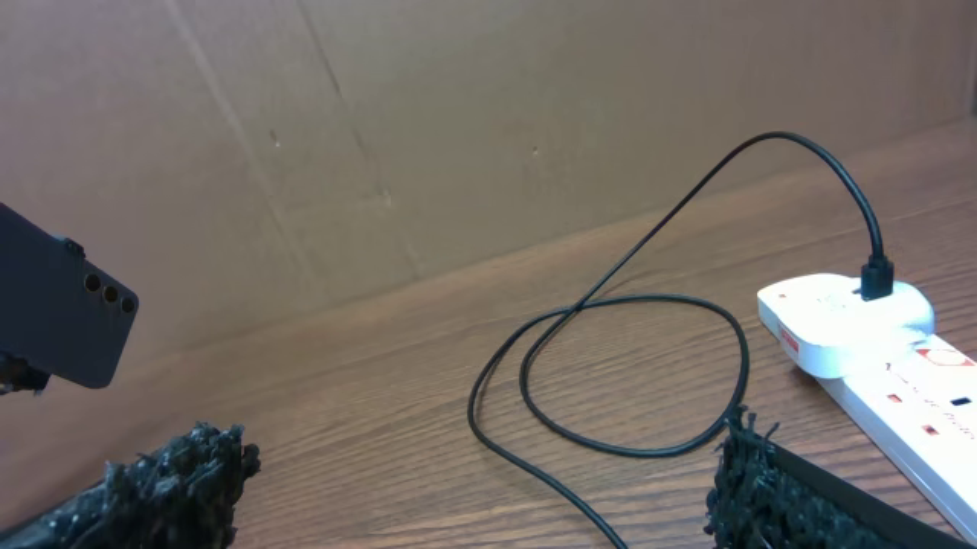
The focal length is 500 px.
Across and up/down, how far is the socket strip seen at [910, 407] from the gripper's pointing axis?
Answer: right 22 centimeters, then down 9 centimeters
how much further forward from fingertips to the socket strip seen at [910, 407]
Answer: around 13 centimeters
